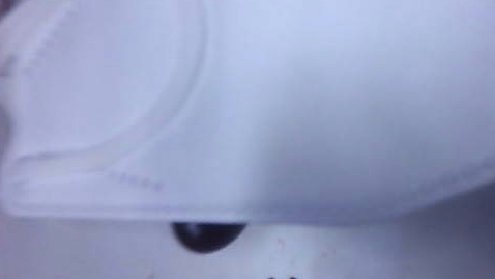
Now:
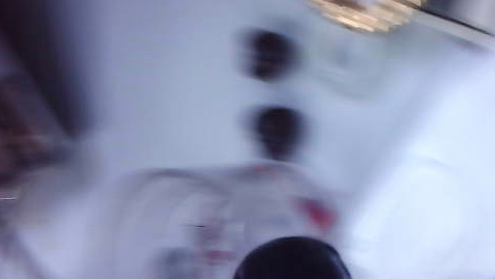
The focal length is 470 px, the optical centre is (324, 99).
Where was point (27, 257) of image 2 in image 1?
out of view
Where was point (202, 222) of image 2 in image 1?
out of view
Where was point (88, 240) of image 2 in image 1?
out of view
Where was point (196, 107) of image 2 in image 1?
out of view
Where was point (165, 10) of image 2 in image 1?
out of view
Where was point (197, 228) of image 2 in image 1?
out of view
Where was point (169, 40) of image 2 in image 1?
out of view
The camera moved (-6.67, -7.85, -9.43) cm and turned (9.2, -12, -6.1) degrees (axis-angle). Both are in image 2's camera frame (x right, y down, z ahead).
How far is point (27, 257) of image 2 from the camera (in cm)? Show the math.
Same point in image 1: out of view, so can't triangulate
Depth ~ 36.3 cm
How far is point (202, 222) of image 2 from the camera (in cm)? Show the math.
Same point in image 1: out of view, so can't triangulate
Depth ~ 29.3 cm
